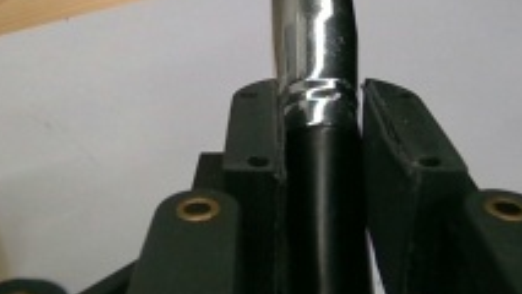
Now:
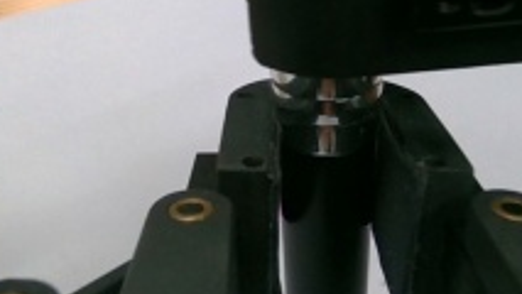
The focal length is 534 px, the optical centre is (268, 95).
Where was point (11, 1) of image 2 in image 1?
out of view
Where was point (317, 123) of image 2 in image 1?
moved
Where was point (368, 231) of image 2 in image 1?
on the gripper
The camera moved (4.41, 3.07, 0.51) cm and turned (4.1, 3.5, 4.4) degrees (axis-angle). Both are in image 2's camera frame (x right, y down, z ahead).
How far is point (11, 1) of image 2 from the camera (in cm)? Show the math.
Same point in image 1: out of view, so can't triangulate
Depth by eye ≈ 44.8 cm
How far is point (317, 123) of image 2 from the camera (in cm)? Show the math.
Same point in image 1: it moved, so can't triangulate
Depth by eye ≈ 8.6 cm
